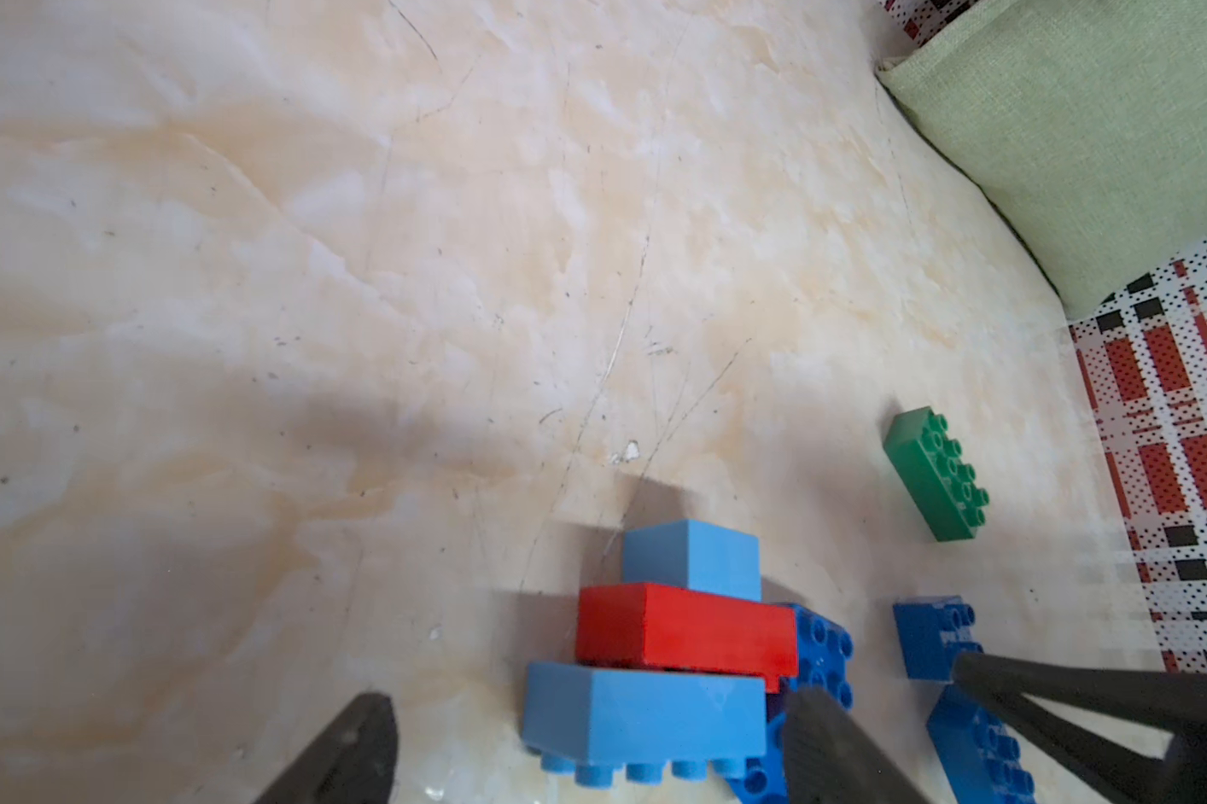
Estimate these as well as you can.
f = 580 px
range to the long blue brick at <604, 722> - 0.137 m
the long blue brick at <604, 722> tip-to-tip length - 0.069 m
